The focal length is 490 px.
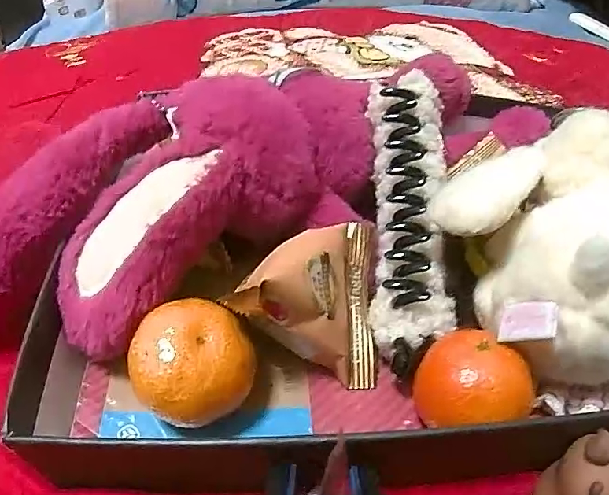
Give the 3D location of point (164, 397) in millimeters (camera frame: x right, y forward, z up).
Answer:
(-40, 129, -41)

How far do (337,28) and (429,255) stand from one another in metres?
0.379

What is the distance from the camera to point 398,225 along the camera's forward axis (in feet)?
0.577

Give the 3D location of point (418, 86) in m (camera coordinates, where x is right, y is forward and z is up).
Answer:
(0.047, 0.193, 0.070)

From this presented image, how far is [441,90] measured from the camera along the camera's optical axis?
23.6 cm

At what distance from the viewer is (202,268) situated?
194 millimetres

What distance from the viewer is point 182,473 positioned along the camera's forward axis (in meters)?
0.120

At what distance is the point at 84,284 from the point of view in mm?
153

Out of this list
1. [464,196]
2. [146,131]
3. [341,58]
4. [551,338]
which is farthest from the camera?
[341,58]

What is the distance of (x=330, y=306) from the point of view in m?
0.149

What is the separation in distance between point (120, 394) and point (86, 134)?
101 millimetres

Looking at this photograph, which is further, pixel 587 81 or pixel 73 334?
pixel 587 81

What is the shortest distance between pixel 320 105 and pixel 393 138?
0.033 metres

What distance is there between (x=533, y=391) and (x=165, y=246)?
0.125 m

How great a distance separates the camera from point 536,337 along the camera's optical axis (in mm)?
125

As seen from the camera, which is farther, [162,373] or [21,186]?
[21,186]

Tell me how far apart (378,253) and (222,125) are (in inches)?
2.96

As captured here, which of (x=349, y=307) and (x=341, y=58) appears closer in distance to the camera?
(x=349, y=307)

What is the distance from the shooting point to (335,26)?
1.553 ft

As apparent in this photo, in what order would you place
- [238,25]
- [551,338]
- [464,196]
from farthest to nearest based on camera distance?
[238,25] → [464,196] → [551,338]

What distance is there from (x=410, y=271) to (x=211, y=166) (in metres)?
0.078

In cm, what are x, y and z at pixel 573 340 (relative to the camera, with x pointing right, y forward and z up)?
(7.7, 12.2, -2.4)

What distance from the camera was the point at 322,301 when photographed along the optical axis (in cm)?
14.6
